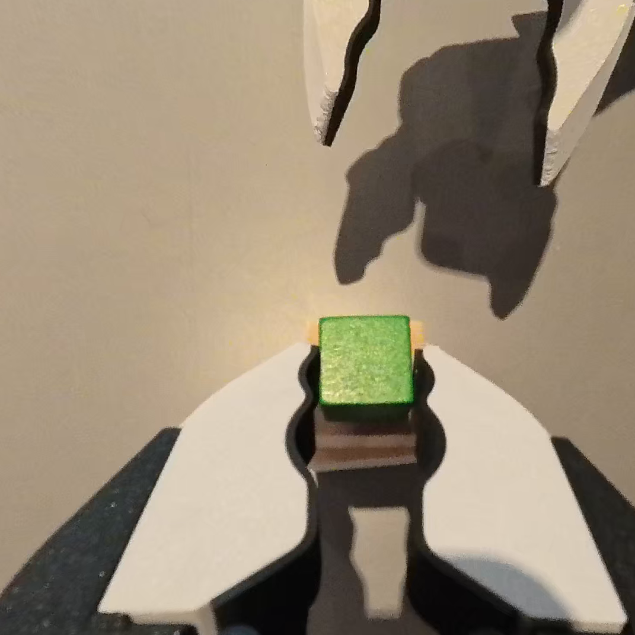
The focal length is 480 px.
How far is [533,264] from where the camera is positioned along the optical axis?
0.260 m

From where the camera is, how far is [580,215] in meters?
0.270

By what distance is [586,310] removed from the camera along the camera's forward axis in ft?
0.815

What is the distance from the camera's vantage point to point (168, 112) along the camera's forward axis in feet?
1.018

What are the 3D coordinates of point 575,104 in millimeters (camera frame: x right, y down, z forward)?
(87, -68, 161)

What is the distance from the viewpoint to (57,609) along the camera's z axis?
6.1cm

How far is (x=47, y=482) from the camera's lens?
23.5 cm

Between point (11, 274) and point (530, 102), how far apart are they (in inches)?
12.22

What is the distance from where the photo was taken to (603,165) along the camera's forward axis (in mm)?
281

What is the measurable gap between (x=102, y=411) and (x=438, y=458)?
0.204 m

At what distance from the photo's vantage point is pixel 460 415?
9.4 cm

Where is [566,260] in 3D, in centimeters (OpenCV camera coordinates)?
(14.1, -2.9, 26.0)

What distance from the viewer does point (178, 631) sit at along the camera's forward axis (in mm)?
57

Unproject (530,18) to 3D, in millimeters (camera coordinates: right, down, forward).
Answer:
(140, -186, 323)
